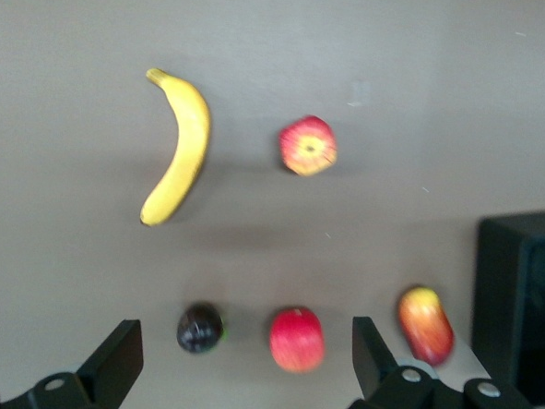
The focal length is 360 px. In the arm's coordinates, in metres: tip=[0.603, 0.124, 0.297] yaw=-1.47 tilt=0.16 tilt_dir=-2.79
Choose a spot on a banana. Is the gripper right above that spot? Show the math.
Banana: pixel (180, 147)
Where the gripper would land: (254, 182)
Error right in the picture ≈ -0.085 m
Error up in the picture ≈ 0.053 m
Picture right, in the arm's axes = (cos(yaw), sin(yaw)) = (cos(-1.47), sin(-1.47)) = (0.101, -0.995)
Picture up, in the arm's axes = (-sin(yaw), cos(yaw)) = (0.995, 0.101)
Move = error right × picture right + error up × picture up = -0.085 × (0.101, -0.995) + 0.053 × (0.995, 0.101) = (0.044, 0.090) m
New position = tip + move = (0.603, 0.124) + (0.044, 0.090) = (0.647, 0.214) m
Length of the move = √(0.044² + 0.090²) = 0.100 m
Lined up (within 0.02 m)? 0.100 ≥ 0.02, so no
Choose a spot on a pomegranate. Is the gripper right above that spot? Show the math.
Pomegranate: pixel (297, 339)
Where the gripper would land: (254, 182)
Error right in the picture ≈ 0.049 m
Error up in the picture ≈ -0.193 m
Picture right, in the arm's axes = (cos(yaw), sin(yaw)) = (cos(-1.47), sin(-1.47)) = (0.101, -0.995)
Picture up, in the arm's axes = (-sin(yaw), cos(yaw)) = (0.995, 0.101)
Move = error right × picture right + error up × picture up = 0.049 × (0.101, -0.995) + (-0.193) × (0.995, 0.101) = (-0.187, -0.068) m
New position = tip + move = (0.603, 0.124) + (-0.187, -0.068) = (0.416, 0.056) m
Length of the move = √((-0.187)² + (-0.068)²) = 0.199 m
Lined up (within 0.02 m)? 0.199 ≥ 0.02, so no
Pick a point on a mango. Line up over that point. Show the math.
Mango: pixel (425, 323)
Where the gripper would land: (254, 182)
Error right in the picture ≈ 0.224 m
Error up in the picture ≈ -0.191 m
Picture right, in the arm's axes = (cos(yaw), sin(yaw)) = (cos(-1.47), sin(-1.47)) = (0.101, -0.995)
Picture up, in the arm's axes = (-sin(yaw), cos(yaw)) = (0.995, 0.101)
Move = error right × picture right + error up × picture up = 0.224 × (0.101, -0.995) + (-0.191) × (0.995, 0.101) = (-0.167, -0.242) m
New position = tip + move = (0.603, 0.124) + (-0.167, -0.242) = (0.436, -0.118) m
Length of the move = √((-0.167)² + (-0.242)²) = 0.294 m
Already lined up (within 0.02 m)? 0.294 ≥ 0.02, so no
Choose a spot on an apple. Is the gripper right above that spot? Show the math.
Apple: pixel (308, 145)
Where the gripper would land: (254, 182)
Error right in the picture ≈ 0.063 m
Error up in the picture ≈ 0.054 m
Picture right, in the arm's axes = (cos(yaw), sin(yaw)) = (cos(-1.47), sin(-1.47)) = (0.101, -0.995)
Picture up, in the arm's axes = (-sin(yaw), cos(yaw)) = (0.995, 0.101)
Move = error right × picture right + error up × picture up = 0.063 × (0.101, -0.995) + 0.054 × (0.995, 0.101) = (0.060, -0.057) m
New position = tip + move = (0.603, 0.124) + (0.060, -0.057) = (0.663, 0.067) m
Length of the move = √(0.060² + (-0.057)²) = 0.083 m
Lined up (within 0.02 m)? 0.083 ≥ 0.02, so no
